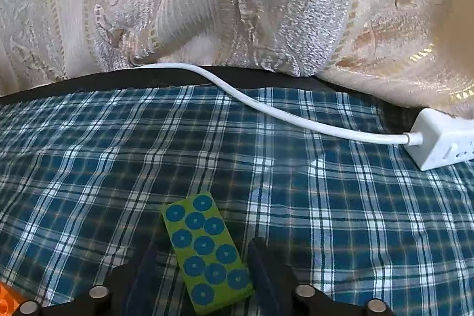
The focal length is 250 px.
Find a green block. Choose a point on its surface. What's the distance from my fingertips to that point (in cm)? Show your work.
Where the fingertips would meet: pixel (205, 248), depth ≈ 12.9 cm
Green block: pixel (217, 279), depth ≈ 10.5 cm
Forward = object depth − fingertip depth = 10.5 − 12.9 = -2.4 cm
Right of the fingertips ≈ 0.5 cm
Down from the fingertips ≈ 0.8 cm
Distance = √(forward² + right² + down²) = √((-2.4)² + 0.5² + 0.8²) = 2.6 cm
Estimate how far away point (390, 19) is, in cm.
15.3
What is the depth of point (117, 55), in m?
0.258
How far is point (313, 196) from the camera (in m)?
0.145
